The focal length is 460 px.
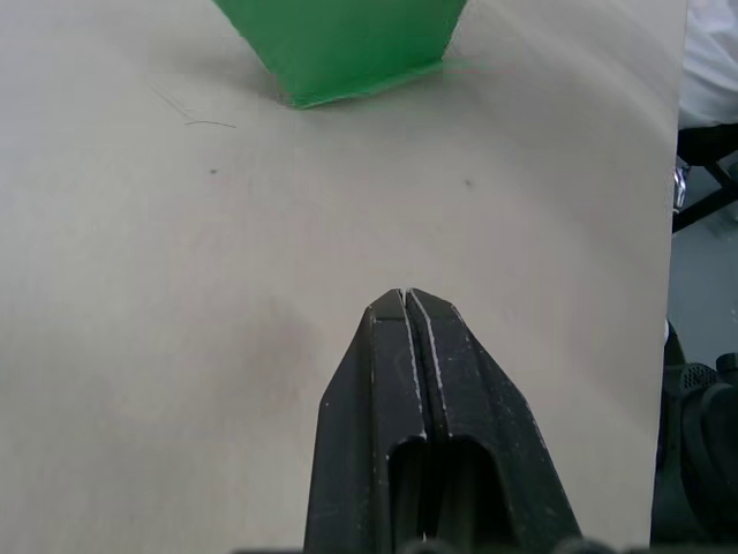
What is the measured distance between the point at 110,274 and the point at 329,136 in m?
0.102

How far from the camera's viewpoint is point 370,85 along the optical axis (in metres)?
0.212

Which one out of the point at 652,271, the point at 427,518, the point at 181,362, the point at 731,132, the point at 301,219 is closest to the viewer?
the point at 427,518

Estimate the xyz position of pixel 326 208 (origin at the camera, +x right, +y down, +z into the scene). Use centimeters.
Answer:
(-1.6, -2.6, 17.3)

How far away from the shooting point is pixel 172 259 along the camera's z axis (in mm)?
138

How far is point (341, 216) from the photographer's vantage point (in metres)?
0.174

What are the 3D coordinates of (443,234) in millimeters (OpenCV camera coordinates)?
(31, -17, 189)

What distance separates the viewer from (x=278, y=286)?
0.483ft

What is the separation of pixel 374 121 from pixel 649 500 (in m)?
0.188

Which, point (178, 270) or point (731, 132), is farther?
point (731, 132)

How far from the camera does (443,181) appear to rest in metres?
0.205

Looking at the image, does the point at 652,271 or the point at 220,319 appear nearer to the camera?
the point at 220,319

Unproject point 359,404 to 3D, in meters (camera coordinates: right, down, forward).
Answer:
(-0.001, 0.018, 0.064)

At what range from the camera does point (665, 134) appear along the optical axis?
0.326m

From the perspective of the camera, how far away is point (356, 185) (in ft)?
0.605

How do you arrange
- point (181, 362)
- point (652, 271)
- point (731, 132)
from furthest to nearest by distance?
point (731, 132)
point (652, 271)
point (181, 362)

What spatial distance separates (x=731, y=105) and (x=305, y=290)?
3.567 feet

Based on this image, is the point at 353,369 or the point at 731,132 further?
the point at 731,132

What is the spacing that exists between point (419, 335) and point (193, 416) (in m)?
0.076

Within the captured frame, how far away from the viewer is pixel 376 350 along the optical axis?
0.069 metres

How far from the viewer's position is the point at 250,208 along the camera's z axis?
0.522ft

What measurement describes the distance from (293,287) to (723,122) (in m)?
1.101
